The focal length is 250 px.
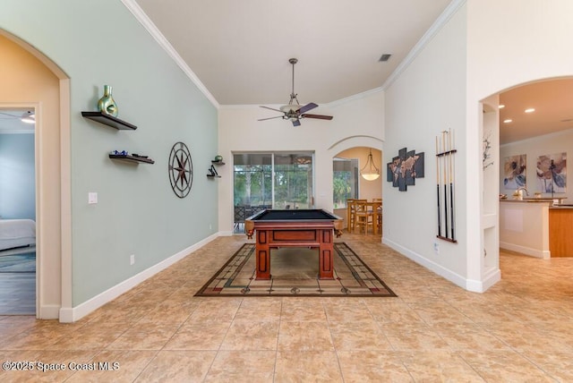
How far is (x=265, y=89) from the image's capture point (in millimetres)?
5902

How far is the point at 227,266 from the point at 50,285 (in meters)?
2.20

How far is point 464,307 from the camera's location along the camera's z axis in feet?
8.59

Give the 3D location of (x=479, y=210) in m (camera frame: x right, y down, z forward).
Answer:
(2.33, 0.23, 2.98)

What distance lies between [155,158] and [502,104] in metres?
6.34

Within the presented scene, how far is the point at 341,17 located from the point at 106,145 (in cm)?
344

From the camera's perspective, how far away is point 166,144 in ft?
13.5

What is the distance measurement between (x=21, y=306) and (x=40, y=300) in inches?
21.3

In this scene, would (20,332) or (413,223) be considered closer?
(20,332)

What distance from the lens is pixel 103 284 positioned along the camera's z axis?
2744mm

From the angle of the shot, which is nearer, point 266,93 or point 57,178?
point 57,178

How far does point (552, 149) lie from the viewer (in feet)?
23.6

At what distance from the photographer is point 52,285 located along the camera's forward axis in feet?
7.95

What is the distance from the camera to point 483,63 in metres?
2.92

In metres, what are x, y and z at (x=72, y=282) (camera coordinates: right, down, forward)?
(-2.06, 0.88, 2.39)

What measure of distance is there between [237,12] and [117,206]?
9.67 ft

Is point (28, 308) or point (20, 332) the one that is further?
point (28, 308)

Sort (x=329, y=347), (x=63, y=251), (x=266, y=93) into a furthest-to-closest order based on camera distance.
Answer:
1. (x=266, y=93)
2. (x=63, y=251)
3. (x=329, y=347)

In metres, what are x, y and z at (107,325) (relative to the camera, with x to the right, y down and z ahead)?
(-1.67, 1.25, 2.31)

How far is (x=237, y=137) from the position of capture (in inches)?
274

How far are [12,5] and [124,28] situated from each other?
1.39 m

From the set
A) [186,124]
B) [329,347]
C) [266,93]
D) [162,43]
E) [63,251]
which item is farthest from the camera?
[266,93]

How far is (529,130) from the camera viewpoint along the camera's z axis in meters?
6.78
